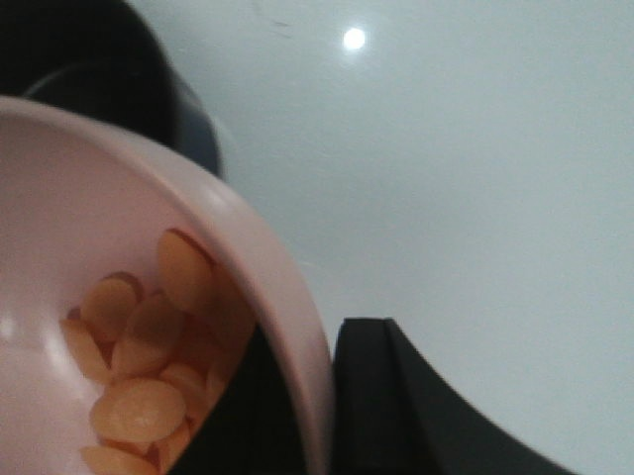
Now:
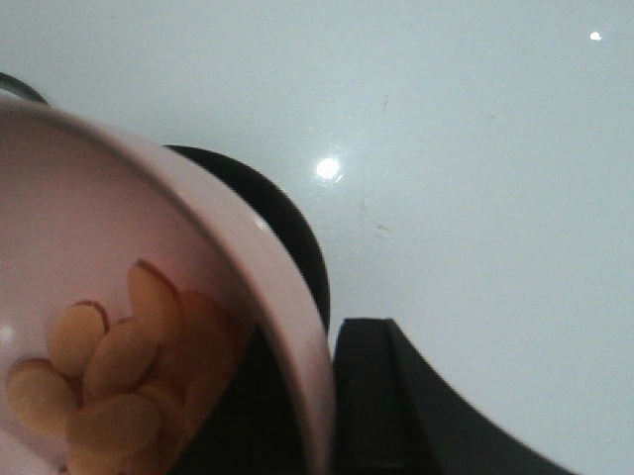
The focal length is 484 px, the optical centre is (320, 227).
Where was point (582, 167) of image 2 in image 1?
out of view
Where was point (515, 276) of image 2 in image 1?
[444, 43]
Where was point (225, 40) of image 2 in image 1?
out of view
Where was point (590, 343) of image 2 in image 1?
[535, 96]
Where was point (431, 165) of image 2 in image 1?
out of view
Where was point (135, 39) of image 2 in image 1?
out of view
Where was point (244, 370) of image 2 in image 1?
on the gripper
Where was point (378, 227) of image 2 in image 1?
[288, 26]
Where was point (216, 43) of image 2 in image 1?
out of view
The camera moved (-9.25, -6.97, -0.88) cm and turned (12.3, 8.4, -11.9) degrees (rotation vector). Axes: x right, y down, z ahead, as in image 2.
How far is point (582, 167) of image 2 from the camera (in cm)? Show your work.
In image 1: out of view, so can't triangulate
Estimated depth ~ 39.1 cm
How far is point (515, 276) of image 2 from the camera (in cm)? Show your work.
In image 1: (444, 43)
Lens distortion: small
Corrected for the turn = (444, 43) rotated by (-12.3, -8.4, 11.9) degrees = (389, 177)
Parallax in x = 389 - 515 = -126 px
Pixels from centre = 389 - 320 = 69 px
Depth = (focal length * move right - pixels from centre * move ahead) / parallax = (484 * (-9.25) - 69 * (-0.88)) / (-126) = (-4477 - (-60.72)) / (-126) = -4416.28 / (-126) = 35.0 cm
